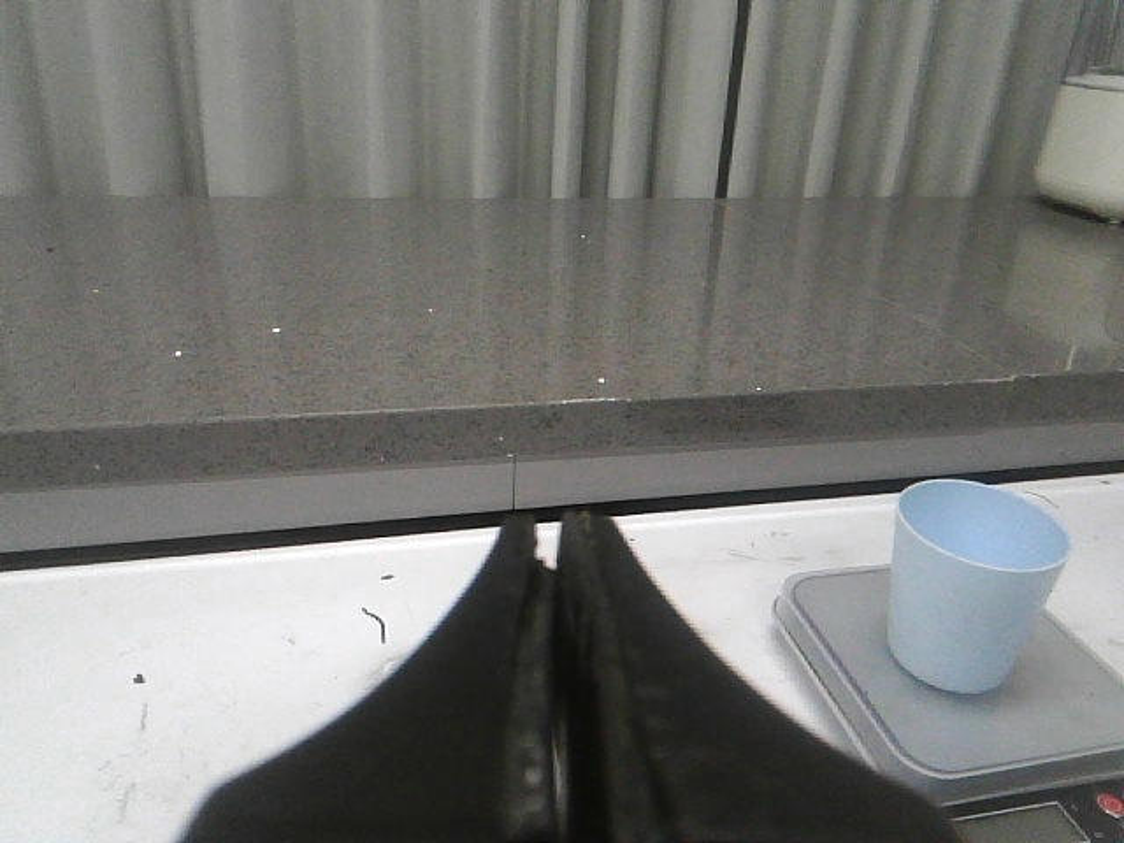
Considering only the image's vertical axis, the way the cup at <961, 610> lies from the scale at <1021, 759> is up.
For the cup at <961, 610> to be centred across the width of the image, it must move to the left.
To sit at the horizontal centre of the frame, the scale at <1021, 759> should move left.
